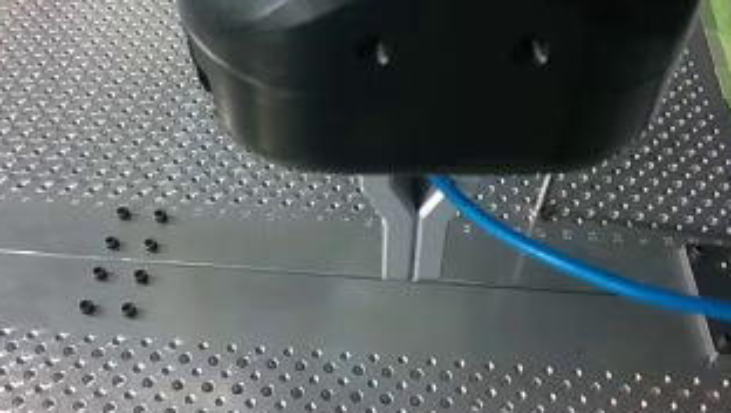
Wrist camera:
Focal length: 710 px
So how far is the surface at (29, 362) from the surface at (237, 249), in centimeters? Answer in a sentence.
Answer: A straight line from the surface at (29, 362) to the surface at (237, 249) would be 16 cm long.
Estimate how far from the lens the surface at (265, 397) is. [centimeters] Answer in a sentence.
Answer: The camera sees the surface at (265, 397) at a depth of 47 cm.
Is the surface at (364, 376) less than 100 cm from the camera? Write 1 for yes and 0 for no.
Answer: 1
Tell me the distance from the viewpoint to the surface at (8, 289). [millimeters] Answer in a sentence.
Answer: The surface at (8, 289) sits 521 mm from the camera.
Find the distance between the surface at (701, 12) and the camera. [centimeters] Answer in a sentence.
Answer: In camera coordinates, the surface at (701, 12) has a depth of 79 cm.
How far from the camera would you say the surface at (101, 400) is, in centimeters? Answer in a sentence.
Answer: The estimated depth of the surface at (101, 400) from the camera is 47 cm.
